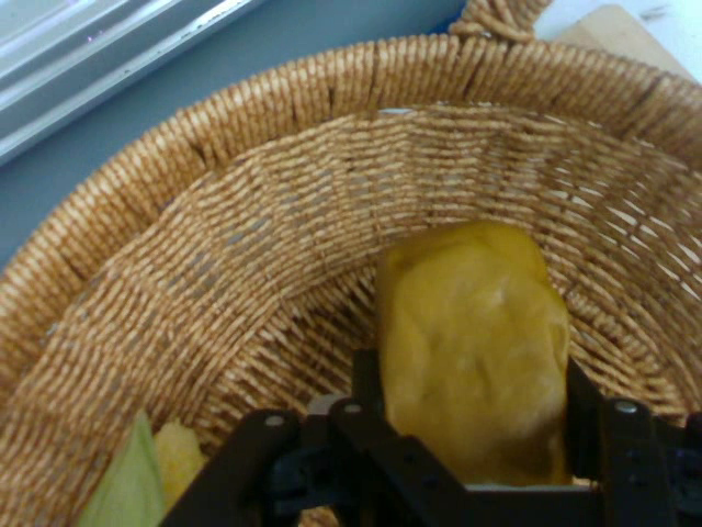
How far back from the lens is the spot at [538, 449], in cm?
14.3 cm
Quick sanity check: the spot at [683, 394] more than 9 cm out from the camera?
yep
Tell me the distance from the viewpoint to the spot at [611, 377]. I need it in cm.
23.5 cm
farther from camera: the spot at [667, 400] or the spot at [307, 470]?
the spot at [667, 400]
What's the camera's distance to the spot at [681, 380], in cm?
22.6 cm
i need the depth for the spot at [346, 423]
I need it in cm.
12.5 cm
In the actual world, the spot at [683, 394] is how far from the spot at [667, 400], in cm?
0.6 cm
